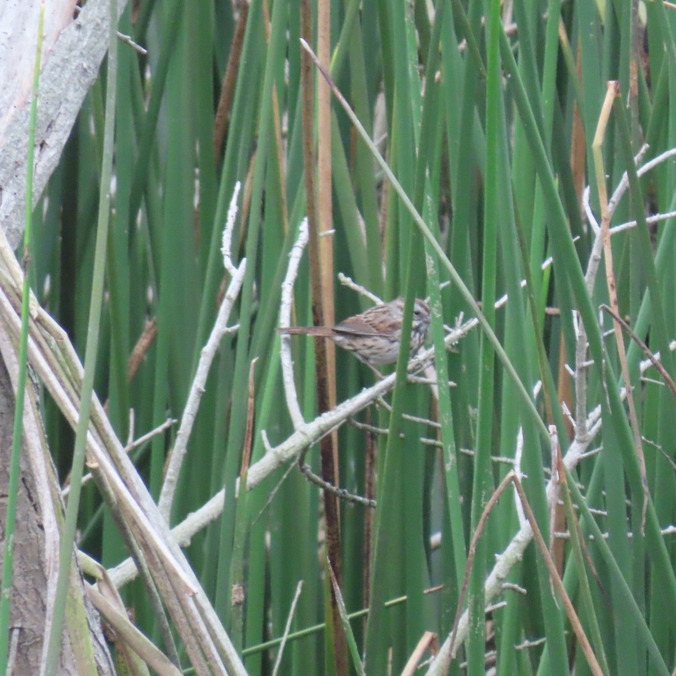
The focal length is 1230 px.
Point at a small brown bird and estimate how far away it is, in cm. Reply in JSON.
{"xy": [373, 332], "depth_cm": 118.8}
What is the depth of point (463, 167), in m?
0.759
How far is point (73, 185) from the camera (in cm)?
100.1
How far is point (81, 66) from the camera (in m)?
0.782
